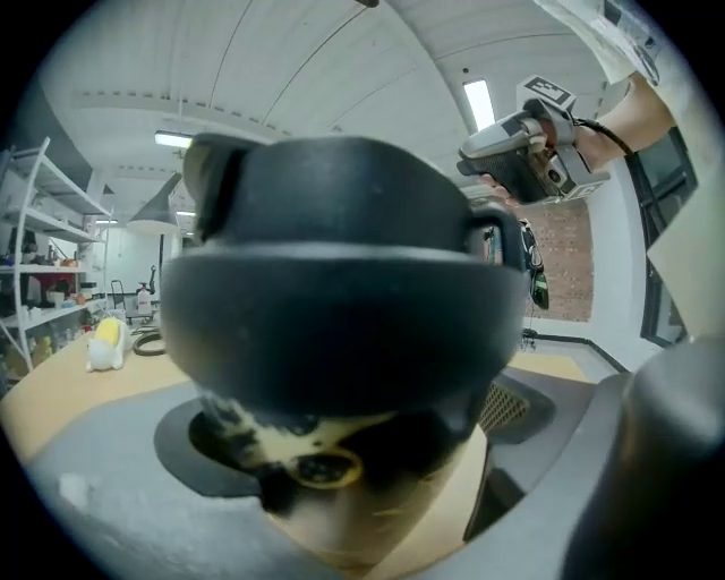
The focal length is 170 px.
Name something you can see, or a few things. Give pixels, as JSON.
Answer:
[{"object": "lid", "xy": [340, 305]}]

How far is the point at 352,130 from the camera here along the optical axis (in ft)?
5.662

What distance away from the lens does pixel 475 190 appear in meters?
2.422

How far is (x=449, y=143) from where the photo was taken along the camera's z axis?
175.7 centimetres

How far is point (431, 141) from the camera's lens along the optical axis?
1786 millimetres
